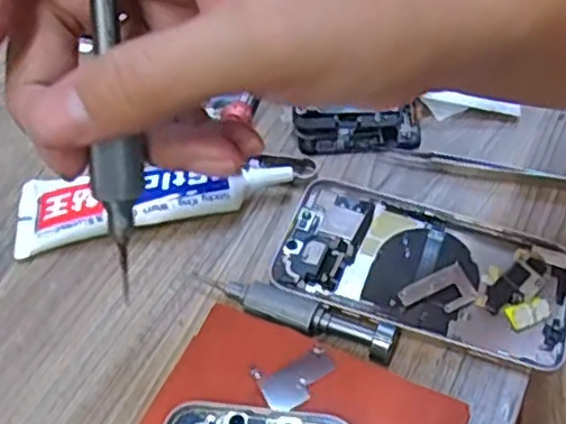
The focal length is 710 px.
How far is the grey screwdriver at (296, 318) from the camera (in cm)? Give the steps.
Opposite edges: (192, 273), (394, 353)
Actual size across the view ≈ 10.2 cm
Apparent size = √((394 - 192)² + (353 - 273)²) = 217 px
Depth = focal length · actual size / apparent size = 710 · 10.2 / 217 = 33.4 cm
